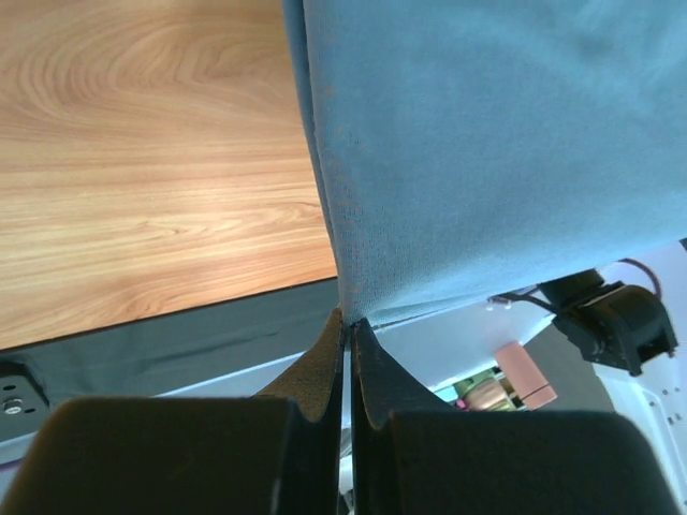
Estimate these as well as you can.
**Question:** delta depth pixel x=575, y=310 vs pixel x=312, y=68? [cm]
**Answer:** My estimate is 30.3 cm.

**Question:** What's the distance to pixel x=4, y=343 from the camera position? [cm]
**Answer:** It's about 23.8 cm away.

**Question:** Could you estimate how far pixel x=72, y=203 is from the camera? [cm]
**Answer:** Roughly 18.5 cm from the viewpoint.

